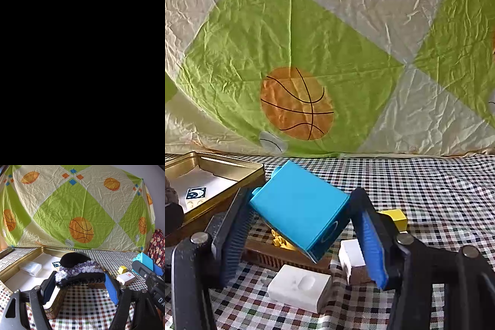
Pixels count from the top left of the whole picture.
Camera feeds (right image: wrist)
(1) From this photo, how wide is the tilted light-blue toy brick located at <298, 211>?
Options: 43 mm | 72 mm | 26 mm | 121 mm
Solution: 43 mm
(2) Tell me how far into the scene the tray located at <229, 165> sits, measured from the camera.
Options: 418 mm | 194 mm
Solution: 418 mm
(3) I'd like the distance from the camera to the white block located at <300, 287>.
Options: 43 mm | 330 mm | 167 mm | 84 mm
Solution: 167 mm
